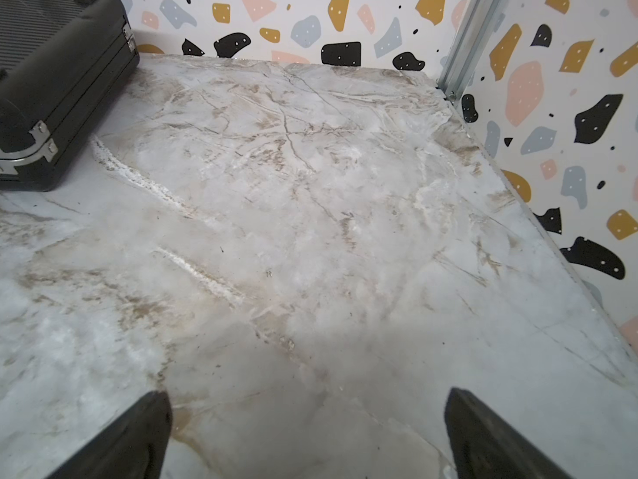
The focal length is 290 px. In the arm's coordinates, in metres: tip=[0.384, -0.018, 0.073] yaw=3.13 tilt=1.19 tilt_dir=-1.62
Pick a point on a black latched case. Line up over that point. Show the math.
Black latched case: pixel (18, 59)
Where the gripper would land: (299, 440)
Gap right in the picture ≈ -0.197 m
Gap up in the picture ≈ 0.184 m
Picture right, in the arm's axes = (cos(yaw), sin(yaw)) = (cos(3.13), sin(3.13)) = (-1.000, 0.012)
Picture up, in the arm's axes = (-sin(yaw), cos(yaw)) = (-0.012, -1.000)
Move = gap right · picture right + gap up · picture up = -0.197 · (-1.000, 0.012) + 0.184 · (-0.012, -1.000) = (0.195, -0.186) m
Target = tip + move = (0.384, -0.018) + (0.195, -0.186) = (0.579, -0.204) m
Distance to move = √(0.195² + (-0.186)²) = 0.269 m
Already lined up (within 0.02 m)? 0.269 ≥ 0.02, so no
